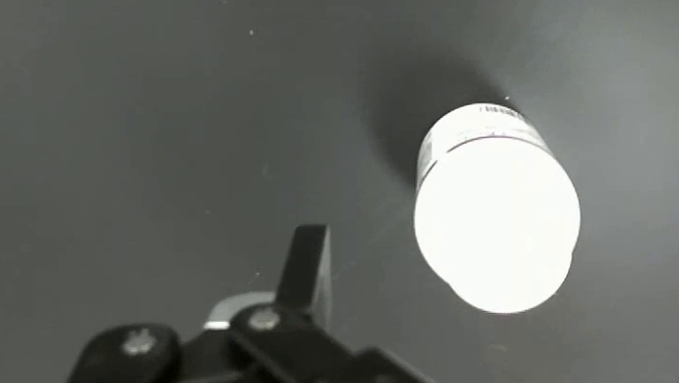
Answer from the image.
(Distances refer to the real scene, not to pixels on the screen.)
Measured point to point, the spot at (20, 157) and the spot at (42, 37) are 6 cm apart.
Given the spot at (20, 157) and the spot at (491, 271), the farther one from the lens is the spot at (20, 157).
The spot at (216, 49) has a depth from the camera of 30 cm.
